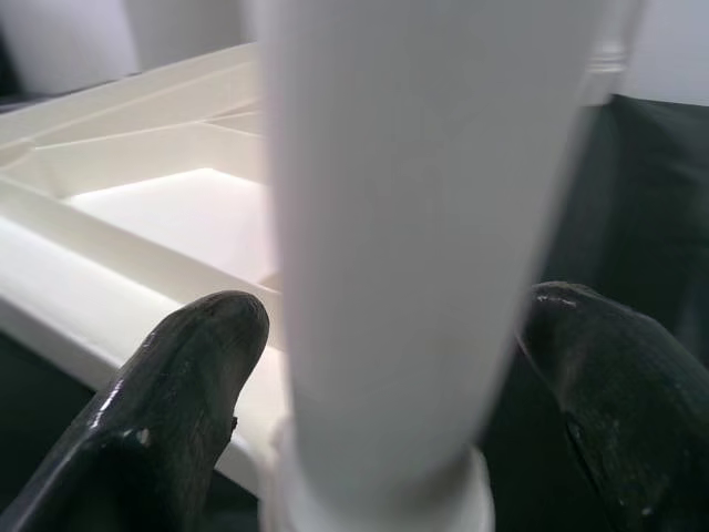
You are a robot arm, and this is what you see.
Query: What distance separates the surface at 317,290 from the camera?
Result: 2.8 inches.
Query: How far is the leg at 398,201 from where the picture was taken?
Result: 2.3 inches.
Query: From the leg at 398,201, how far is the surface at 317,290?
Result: 0.9 inches.
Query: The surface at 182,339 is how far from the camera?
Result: 2.8 inches.
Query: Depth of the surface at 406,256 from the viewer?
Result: 2.4 inches.
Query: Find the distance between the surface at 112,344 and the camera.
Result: 5.4 inches.
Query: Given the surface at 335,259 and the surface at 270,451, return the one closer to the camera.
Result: The surface at 335,259.
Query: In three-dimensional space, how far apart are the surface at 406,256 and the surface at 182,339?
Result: 1.5 inches.
